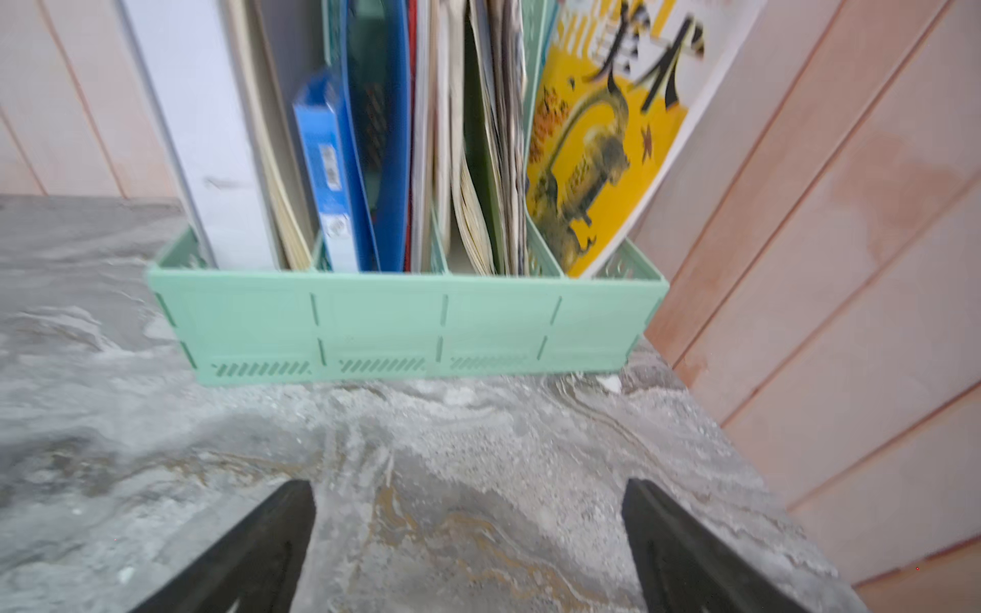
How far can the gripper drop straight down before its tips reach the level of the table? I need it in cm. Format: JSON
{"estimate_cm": 11.7}

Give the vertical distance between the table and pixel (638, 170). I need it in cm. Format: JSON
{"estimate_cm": 14.4}

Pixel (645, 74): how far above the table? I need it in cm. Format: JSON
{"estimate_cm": 19.7}

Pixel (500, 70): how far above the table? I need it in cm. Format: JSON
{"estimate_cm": 18.9}

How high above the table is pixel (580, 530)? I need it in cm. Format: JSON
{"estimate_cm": 0.0}

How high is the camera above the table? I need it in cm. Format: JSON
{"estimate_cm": 21.6}

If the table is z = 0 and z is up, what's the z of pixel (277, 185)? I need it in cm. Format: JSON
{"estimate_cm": 11.5}

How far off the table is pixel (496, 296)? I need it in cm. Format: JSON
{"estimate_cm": 7.8}

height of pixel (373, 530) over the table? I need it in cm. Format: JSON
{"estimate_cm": 0.0}

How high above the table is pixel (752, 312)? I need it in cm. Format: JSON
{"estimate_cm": 5.6}

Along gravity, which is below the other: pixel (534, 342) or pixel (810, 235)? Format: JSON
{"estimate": "pixel (534, 342)"}

